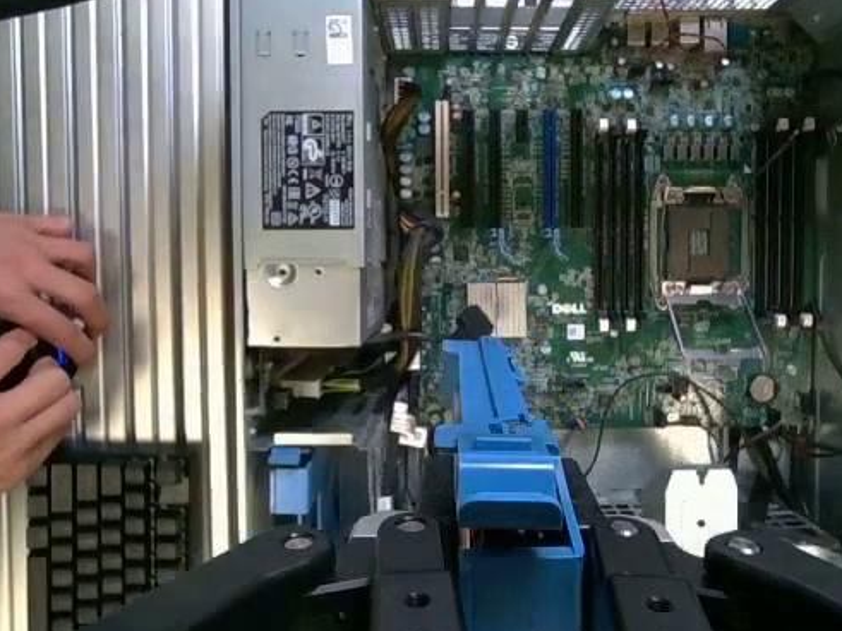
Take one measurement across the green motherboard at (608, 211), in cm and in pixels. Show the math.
True span ≈ 26.4 cm
Opposite edges: (601, 44), (616, 387)
Apparent span = √((616 - 601)² + (387 - 44)²) = 343 px
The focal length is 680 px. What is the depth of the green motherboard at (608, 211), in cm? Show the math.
Distance from the camera = focal length × true span / apparent span = 680 × 26.4 / 343 = 52.3 cm
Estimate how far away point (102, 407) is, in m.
0.540
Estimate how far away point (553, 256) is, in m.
0.519
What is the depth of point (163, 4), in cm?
52.4
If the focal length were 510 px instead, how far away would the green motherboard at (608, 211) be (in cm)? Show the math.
Distance from the camera = focal length × true span / apparent span = 510 × 26.4 / 343 = 39.3 cm
